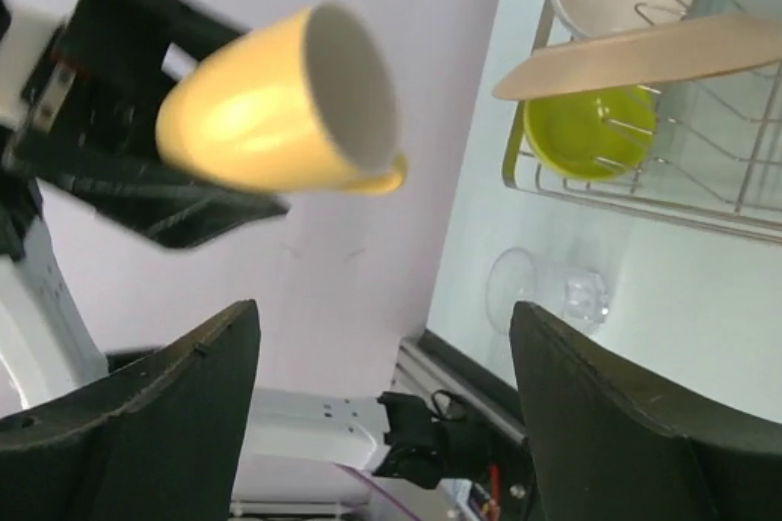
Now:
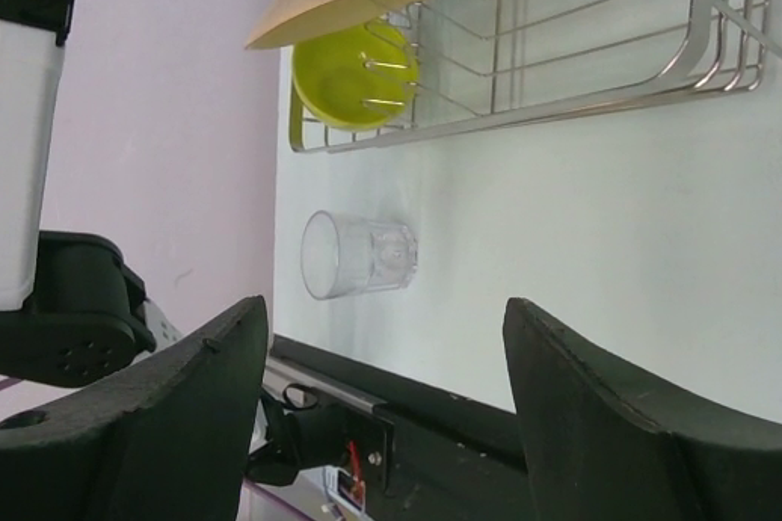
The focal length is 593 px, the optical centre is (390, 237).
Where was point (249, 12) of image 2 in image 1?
[464, 10]
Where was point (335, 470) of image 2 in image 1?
[470, 483]
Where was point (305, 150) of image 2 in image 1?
[517, 187]
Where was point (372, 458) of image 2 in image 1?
[514, 489]
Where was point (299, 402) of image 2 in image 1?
[444, 410]
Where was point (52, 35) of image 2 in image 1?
moved
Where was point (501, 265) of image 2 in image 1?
[707, 358]
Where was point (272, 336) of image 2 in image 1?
[425, 330]
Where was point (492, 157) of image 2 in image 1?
[722, 245]
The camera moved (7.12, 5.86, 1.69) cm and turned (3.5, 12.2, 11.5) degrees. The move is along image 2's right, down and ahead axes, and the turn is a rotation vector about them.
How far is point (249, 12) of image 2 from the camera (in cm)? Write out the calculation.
In image 1: (464, 10)
Lens distortion: small
Corrected for the turn = (464, 10) rotated by (-3.5, -12.2, -11.5) degrees = (295, 52)
Shift in x = 295 - 249 = 46 px
Pixels from centre = 295 - 390 = -95 px
Depth = (focal length * move right - pixels from centre * move ahead) / shift = (593 * 7.12 - (-95) * 1.69) / 46 = (4222.16 - (-160.55)) / 46 = 4382.71 / 46 = 95.3 cm
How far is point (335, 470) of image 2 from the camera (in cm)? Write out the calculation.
In image 1: (470, 483)
Lens distortion: small
Corrected for the turn = (470, 483) rotated by (-3.5, -12.2, -11.5) degrees = (396, 514)
Shift in x = 396 - 335 = 61 px
Pixels from centre = 396 - 390 = 6 px
Depth = (focal length * move right - pixels from centre * move ahead) / shift = (593 * 7.12 - 6 * 1.69) / 61 = (4222.16 - 10.14) / 61 = 4212.02 / 61 = 69.0 cm
